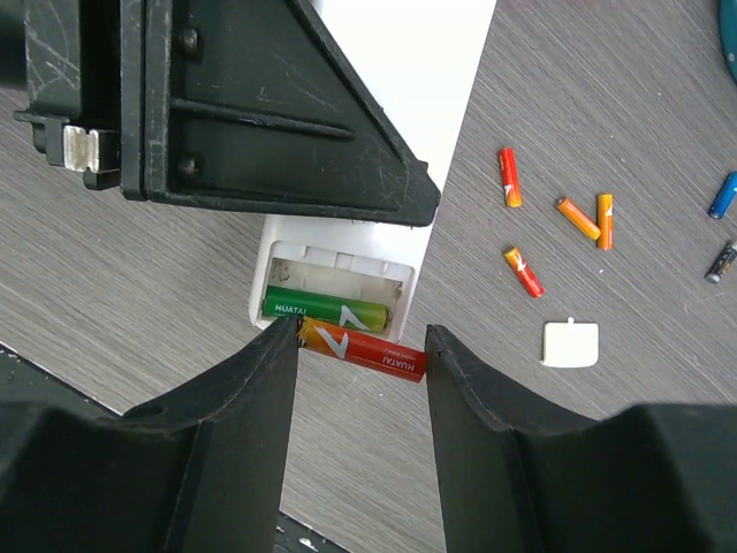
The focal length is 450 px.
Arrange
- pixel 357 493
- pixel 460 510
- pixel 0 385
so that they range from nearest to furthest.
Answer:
1. pixel 460 510
2. pixel 0 385
3. pixel 357 493

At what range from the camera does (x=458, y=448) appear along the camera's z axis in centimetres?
9.3

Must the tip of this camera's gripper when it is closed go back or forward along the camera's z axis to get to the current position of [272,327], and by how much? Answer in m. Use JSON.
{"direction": "back", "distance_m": 0.018}

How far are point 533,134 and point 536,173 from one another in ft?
0.096

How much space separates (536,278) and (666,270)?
12.7 centimetres

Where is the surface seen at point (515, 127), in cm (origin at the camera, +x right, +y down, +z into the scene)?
(10.8, -11.1, 33.4)

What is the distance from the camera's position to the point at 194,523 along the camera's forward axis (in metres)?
0.066

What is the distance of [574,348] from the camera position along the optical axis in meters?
0.357

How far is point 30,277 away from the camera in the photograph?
0.265 metres

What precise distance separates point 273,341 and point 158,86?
2.56 inches

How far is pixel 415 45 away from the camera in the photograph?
13.0 cm

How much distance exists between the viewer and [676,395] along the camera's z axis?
0.392 m

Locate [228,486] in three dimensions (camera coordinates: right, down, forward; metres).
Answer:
(-0.024, 0.035, 0.074)

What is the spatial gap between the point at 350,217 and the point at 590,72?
1.022 ft

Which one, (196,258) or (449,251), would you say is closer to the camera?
(196,258)

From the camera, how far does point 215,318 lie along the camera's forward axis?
292mm

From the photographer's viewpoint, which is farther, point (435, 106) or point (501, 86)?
point (501, 86)

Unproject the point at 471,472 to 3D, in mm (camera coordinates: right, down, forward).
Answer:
(18, 36, 82)

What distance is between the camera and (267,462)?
0.102 m

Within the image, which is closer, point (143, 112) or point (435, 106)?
point (143, 112)

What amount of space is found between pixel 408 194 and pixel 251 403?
77 mm

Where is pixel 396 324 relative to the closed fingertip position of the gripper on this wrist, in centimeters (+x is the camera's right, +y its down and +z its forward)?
(1.2, -0.1, 0.8)

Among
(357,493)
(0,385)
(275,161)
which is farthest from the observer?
(357,493)

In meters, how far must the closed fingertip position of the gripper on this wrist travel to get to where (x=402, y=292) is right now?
0.019

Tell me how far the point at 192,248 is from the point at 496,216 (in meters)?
0.215

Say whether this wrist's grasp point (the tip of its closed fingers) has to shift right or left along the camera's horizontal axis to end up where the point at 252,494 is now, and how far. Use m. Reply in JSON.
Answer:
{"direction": "left", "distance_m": 0.021}

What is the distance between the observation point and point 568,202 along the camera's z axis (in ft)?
1.112
